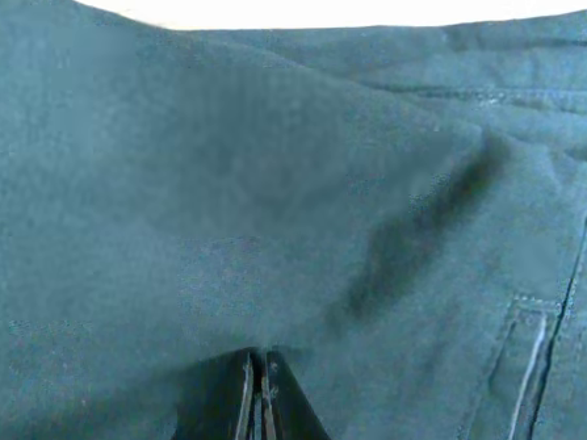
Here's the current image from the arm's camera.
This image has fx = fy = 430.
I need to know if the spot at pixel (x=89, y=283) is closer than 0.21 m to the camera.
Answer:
yes
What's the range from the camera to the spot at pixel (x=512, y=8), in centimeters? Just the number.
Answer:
17.0
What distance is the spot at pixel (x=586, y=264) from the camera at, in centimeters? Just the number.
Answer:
17.9
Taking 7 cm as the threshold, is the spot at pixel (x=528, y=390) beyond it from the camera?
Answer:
yes
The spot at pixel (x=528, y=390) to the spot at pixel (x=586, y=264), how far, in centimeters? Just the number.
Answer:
5.7
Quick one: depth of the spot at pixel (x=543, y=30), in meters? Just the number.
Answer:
0.175
